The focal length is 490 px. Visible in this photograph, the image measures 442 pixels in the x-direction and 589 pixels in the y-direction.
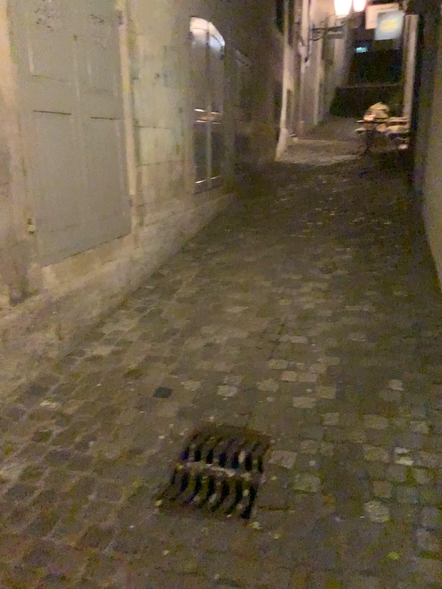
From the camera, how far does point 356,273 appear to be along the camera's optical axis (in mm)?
3953

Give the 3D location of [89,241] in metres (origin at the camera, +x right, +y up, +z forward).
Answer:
(-0.83, 0.29, 3.10)

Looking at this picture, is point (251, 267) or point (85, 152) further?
point (251, 267)

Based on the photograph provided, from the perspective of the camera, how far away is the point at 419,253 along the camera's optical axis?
432 cm

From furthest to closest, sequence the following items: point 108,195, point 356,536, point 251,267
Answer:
point 251,267 → point 108,195 → point 356,536

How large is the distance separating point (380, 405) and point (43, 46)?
2.42 metres

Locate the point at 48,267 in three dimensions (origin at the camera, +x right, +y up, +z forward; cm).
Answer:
(-94, 12, 268)

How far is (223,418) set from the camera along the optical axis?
91.2 inches

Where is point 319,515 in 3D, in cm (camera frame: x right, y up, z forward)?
(35, -80, 173)

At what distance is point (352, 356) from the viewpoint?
2756mm

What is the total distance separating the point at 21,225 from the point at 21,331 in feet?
1.73

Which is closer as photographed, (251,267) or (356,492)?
(356,492)

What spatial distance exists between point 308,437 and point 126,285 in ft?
6.54

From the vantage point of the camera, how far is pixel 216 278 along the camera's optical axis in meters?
3.96

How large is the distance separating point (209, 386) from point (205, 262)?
1909mm

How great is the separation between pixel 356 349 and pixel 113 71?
92.9 inches

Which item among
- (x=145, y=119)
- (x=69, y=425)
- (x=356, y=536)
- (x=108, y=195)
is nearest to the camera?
(x=356, y=536)

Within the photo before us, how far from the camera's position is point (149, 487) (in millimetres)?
1919

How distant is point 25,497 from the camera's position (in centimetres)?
184

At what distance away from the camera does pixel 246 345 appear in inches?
116

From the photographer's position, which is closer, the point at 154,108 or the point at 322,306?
the point at 322,306

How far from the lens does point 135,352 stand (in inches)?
113

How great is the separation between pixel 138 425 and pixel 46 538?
659mm
